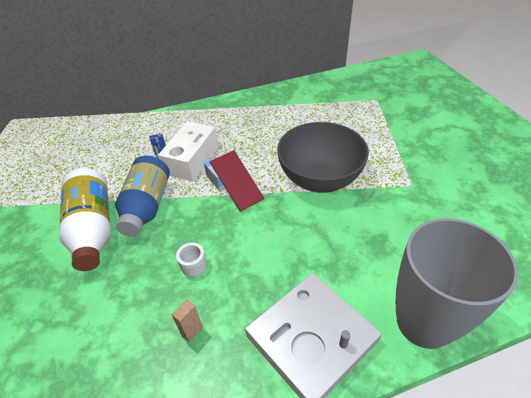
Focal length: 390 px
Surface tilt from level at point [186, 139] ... 0°
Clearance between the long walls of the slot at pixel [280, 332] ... 9 millimetres
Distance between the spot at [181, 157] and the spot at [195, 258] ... 160 millimetres
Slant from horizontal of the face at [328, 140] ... 63°
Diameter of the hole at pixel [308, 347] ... 34 millimetres
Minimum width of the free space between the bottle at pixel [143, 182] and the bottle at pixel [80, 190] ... 8 millimetres
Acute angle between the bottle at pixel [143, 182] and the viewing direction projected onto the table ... 6°
